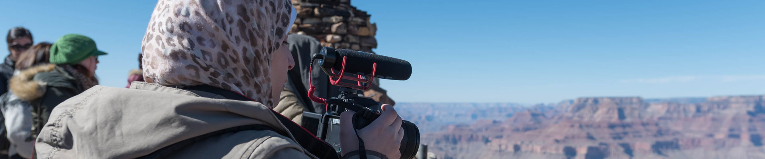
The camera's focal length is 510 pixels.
1. how long is the green knit hat actually, not in the image
Probably 0.27 m.
2. How much distance separates the camera from the fur-trimmed hood?
Roughly 2.36 m.
